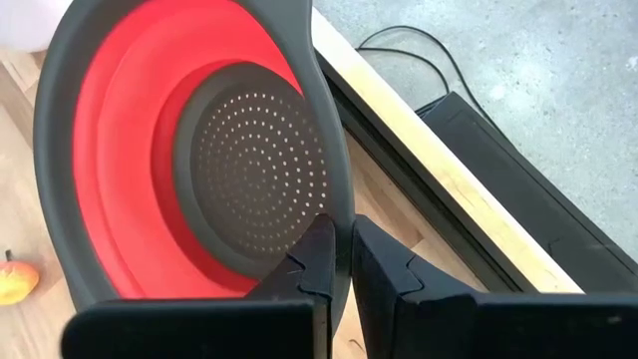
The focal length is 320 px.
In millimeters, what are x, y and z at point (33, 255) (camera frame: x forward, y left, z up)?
(254, 224, -62)

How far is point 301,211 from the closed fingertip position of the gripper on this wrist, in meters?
0.036

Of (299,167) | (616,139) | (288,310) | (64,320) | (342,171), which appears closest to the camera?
(288,310)

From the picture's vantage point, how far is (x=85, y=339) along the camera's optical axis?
36 mm

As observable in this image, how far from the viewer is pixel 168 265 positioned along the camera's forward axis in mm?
161

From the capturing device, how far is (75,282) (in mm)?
152

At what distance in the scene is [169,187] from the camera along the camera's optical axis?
17.1 cm

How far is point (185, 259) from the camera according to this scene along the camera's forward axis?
163 millimetres

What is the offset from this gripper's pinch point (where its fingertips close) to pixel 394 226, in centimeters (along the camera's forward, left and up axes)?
(10.3, -4.0, -1.4)

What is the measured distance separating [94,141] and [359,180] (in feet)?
0.499

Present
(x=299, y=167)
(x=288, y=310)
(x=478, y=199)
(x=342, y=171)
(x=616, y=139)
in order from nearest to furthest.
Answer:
1. (x=288, y=310)
2. (x=342, y=171)
3. (x=299, y=167)
4. (x=478, y=199)
5. (x=616, y=139)

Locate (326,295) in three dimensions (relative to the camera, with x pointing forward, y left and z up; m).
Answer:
(0.060, -0.002, -0.022)

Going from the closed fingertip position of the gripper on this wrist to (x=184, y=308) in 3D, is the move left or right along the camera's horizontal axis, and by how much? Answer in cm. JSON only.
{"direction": "left", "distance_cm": 2.5}

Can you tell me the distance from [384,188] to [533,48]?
0.879 metres

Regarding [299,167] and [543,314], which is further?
[299,167]

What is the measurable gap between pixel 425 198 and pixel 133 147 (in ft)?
0.528

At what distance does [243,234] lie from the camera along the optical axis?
15.8 cm

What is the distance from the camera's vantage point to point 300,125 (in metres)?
0.139

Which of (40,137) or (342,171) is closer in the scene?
(342,171)

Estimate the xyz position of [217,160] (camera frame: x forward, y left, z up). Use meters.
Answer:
(0.158, 0.048, 0.009)

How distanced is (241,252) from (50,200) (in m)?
0.094

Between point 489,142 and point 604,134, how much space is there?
59.8 centimetres

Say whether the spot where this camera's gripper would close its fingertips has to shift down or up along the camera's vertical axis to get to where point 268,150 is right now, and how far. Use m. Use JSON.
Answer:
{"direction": "up", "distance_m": 0.031}

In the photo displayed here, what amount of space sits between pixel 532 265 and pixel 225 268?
16.0 cm

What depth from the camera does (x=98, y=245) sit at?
0.161 meters

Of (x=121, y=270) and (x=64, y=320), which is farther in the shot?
(x=64, y=320)

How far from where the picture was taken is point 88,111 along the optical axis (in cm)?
15.8
